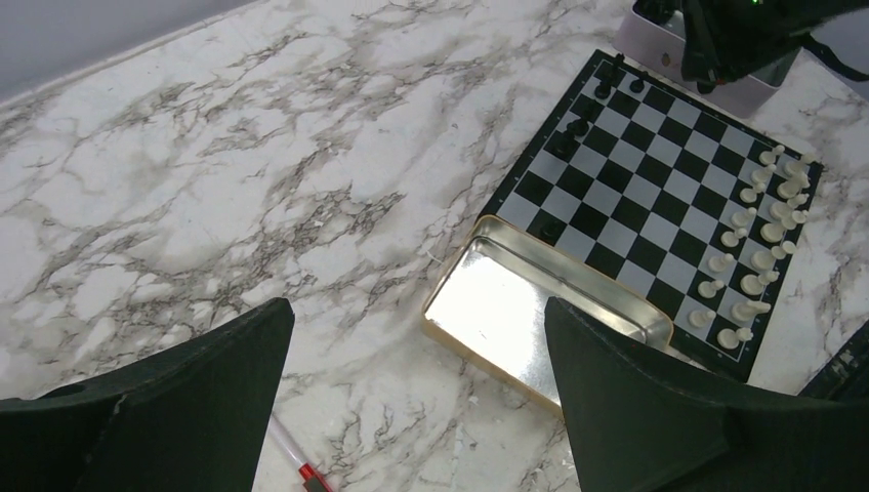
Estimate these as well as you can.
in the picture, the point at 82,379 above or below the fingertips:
below
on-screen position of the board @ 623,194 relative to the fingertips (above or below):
above
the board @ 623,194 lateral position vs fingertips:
right by 20 cm
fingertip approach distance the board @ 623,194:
25 cm
